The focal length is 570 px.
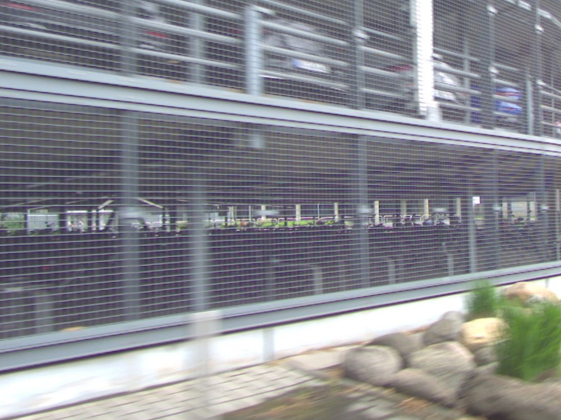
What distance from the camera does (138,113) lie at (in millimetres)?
4668

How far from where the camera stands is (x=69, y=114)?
4.62 metres

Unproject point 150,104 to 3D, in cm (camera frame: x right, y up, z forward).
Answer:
(-101, 80, 448)

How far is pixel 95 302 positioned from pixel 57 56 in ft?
20.1

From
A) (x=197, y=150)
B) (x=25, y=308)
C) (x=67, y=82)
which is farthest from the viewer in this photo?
(x=25, y=308)

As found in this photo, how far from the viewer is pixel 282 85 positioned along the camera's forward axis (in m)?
5.97

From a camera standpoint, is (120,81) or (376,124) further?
(376,124)

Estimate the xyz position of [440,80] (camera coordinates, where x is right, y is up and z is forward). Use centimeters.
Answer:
(230, 179, 794)

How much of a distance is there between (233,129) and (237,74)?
57 cm

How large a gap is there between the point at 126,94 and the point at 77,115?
54cm

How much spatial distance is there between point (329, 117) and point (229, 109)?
3.81 feet

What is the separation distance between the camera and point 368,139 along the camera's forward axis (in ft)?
22.0

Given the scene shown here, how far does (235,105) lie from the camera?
4943 mm

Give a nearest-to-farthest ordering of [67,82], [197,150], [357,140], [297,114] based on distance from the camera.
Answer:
1. [67,82]
2. [297,114]
3. [197,150]
4. [357,140]

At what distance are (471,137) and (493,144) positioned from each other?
55 centimetres

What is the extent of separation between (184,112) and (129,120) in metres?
0.60

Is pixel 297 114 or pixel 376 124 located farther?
pixel 376 124

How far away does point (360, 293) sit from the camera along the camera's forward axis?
1048cm

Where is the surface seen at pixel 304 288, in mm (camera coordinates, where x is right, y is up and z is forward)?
(492, -1489, 11263)

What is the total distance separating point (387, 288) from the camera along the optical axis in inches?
434

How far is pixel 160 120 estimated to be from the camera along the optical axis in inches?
196

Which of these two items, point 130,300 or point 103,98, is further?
point 130,300

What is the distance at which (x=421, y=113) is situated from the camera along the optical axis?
6.52 meters
